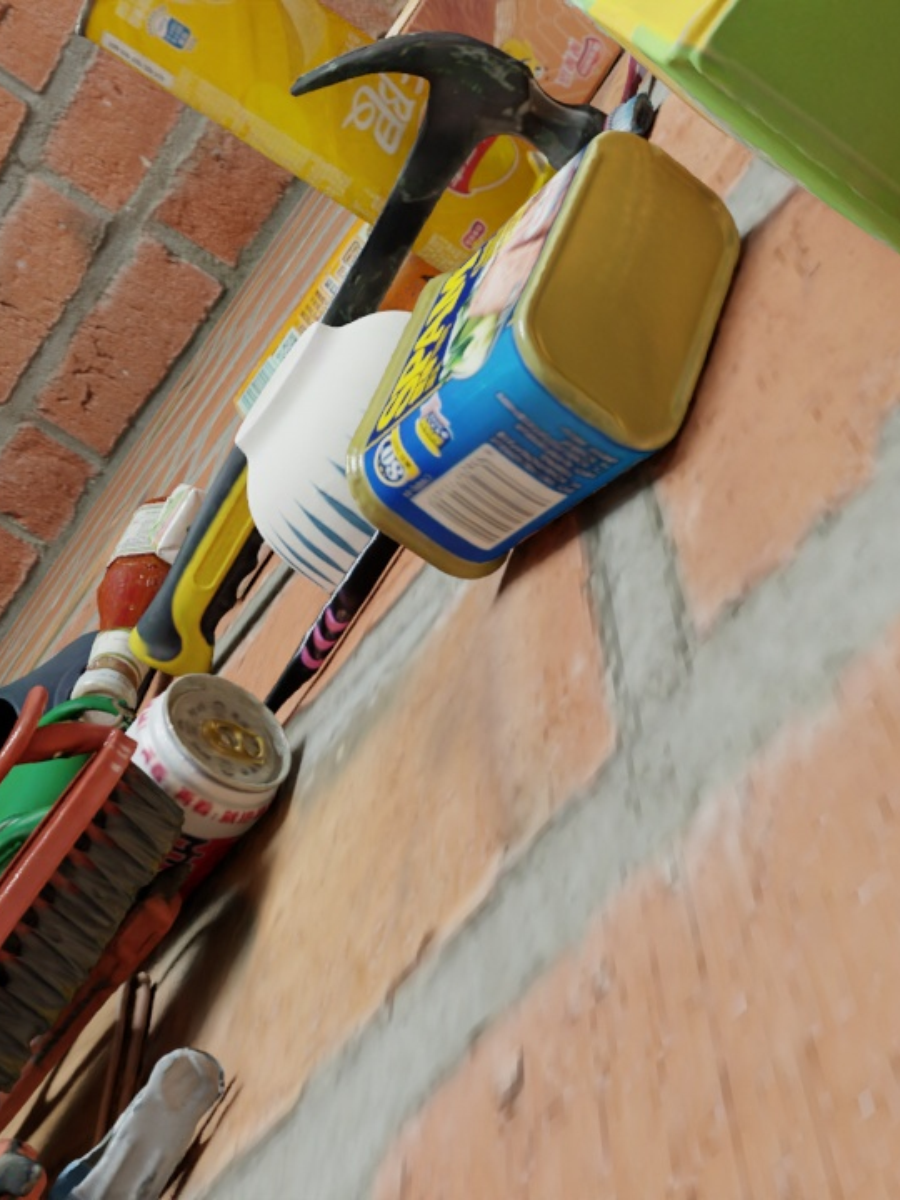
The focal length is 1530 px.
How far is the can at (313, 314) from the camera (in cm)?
80.0
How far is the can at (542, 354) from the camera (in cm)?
41.8
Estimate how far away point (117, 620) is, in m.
0.871
